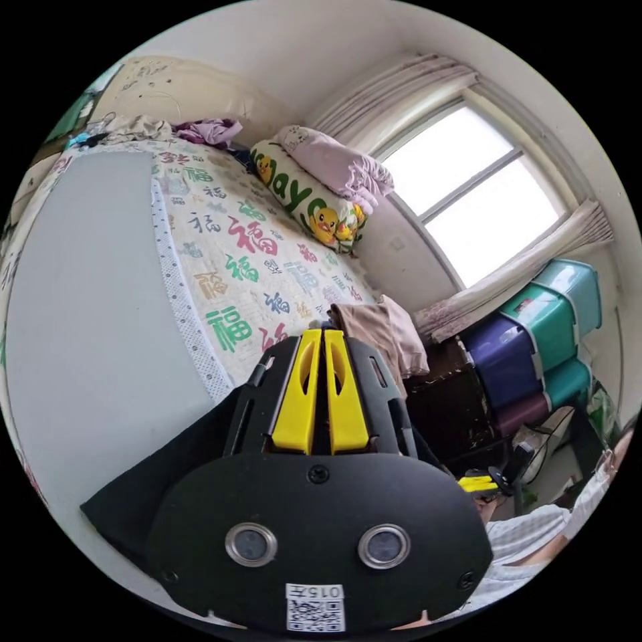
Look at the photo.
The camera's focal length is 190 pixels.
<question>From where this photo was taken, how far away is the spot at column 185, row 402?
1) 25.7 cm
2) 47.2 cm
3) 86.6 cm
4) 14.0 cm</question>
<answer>1) 25.7 cm</answer>
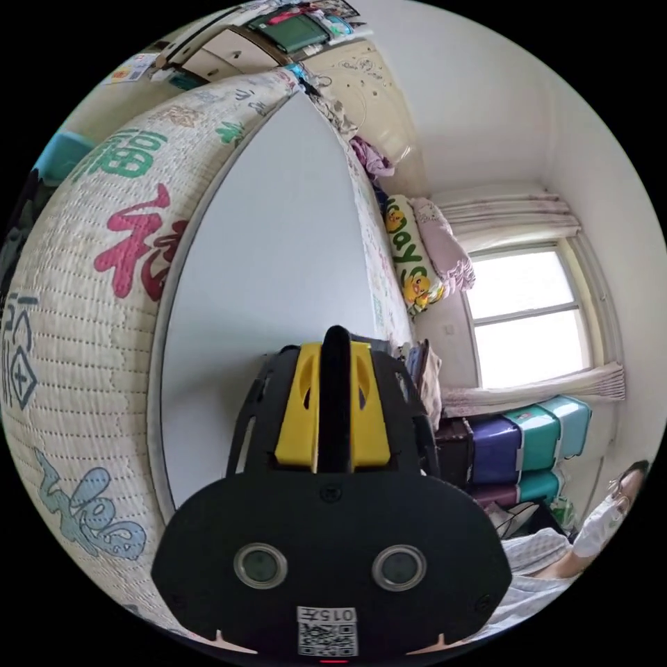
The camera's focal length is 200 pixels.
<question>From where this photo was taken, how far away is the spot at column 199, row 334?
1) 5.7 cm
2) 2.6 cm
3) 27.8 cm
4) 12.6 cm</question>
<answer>4) 12.6 cm</answer>
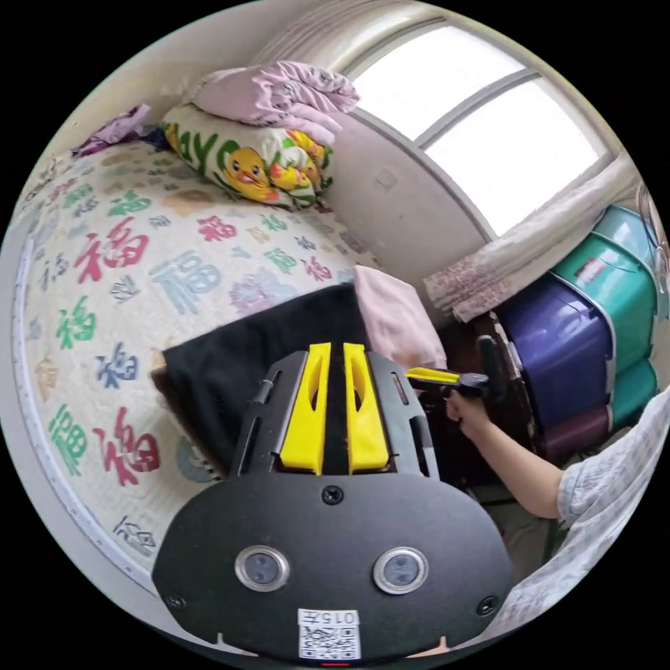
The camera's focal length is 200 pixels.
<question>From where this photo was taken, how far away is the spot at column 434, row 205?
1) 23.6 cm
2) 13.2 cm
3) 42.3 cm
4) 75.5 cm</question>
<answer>4) 75.5 cm</answer>
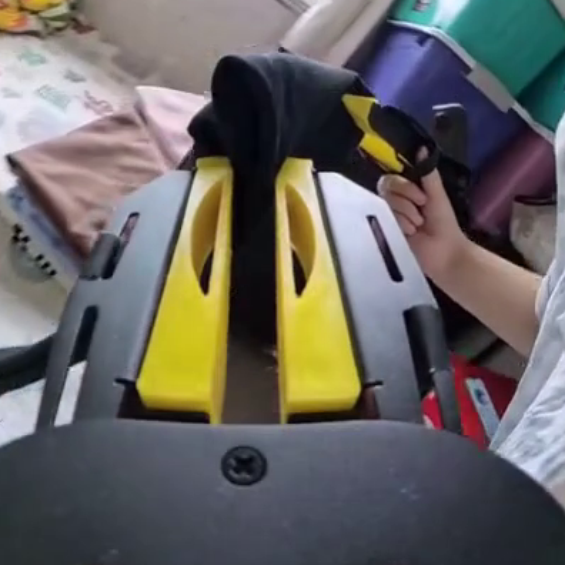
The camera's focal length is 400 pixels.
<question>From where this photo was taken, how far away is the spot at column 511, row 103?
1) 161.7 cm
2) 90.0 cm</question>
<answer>2) 90.0 cm</answer>
